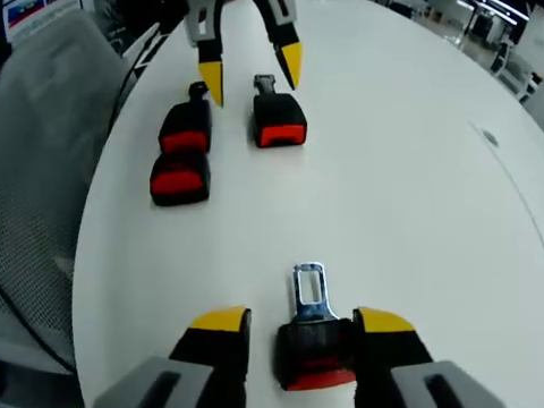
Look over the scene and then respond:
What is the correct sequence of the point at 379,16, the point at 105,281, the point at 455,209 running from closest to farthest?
the point at 105,281
the point at 455,209
the point at 379,16

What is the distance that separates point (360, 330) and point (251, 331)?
0.296ft

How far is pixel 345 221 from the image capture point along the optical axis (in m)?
0.195

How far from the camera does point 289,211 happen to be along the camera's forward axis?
0.198 metres

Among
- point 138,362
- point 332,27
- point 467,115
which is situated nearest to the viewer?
point 138,362

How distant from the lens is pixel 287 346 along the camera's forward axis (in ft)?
0.411

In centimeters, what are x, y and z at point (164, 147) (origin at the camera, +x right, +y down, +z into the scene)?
(-10.1, -5.2, 20.6)

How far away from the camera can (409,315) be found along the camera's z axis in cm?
15.1

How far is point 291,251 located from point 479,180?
10.93 inches

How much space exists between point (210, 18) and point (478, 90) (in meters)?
0.711

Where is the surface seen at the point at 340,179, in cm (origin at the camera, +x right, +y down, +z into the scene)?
(6.4, -2.3, 21.9)

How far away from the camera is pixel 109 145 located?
0.240 metres

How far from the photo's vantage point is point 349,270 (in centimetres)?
17.3

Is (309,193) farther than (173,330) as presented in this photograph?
Yes

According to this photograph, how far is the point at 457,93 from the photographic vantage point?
1.233 feet

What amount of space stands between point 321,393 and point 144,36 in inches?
38.05

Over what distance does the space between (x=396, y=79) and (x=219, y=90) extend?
336 mm

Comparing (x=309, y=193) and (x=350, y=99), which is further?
(x=350, y=99)

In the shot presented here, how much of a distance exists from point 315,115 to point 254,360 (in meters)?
0.259

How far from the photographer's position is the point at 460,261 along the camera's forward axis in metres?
0.174

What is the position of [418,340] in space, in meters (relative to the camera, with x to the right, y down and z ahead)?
(0.054, 0.052, 0.067)

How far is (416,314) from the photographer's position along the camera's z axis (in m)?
0.151

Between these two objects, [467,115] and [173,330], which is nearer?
[173,330]
